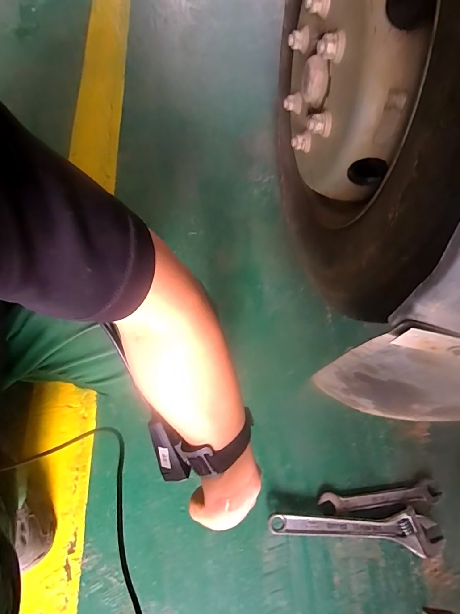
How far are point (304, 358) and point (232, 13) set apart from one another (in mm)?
1097

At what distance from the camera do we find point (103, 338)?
324 mm

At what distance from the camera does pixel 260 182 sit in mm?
797

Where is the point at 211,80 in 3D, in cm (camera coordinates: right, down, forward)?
(-5.2, -63.8, 91.6)

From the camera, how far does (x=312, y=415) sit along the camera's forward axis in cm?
61.8

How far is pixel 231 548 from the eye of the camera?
1.766ft

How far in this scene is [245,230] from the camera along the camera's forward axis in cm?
76.0

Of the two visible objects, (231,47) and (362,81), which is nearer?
(362,81)

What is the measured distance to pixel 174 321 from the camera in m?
0.245

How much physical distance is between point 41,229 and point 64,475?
571 millimetres

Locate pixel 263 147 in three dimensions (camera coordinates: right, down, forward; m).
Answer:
(0.086, -0.409, 0.835)

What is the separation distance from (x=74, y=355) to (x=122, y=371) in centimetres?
5.7

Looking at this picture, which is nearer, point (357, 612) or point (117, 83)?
point (357, 612)

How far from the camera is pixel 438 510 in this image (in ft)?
1.836

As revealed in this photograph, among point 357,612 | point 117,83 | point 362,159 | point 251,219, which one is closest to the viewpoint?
point 362,159

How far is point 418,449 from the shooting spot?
23.47 inches

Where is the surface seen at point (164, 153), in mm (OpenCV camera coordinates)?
(-168, -393, 829)

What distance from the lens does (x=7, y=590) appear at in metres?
0.303

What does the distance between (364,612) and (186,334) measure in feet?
1.928

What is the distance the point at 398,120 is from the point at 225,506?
437mm

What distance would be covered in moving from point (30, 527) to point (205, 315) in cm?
51.4

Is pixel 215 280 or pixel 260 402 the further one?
pixel 215 280

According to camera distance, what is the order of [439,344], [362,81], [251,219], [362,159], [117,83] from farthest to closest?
[117,83] → [251,219] → [362,159] → [362,81] → [439,344]
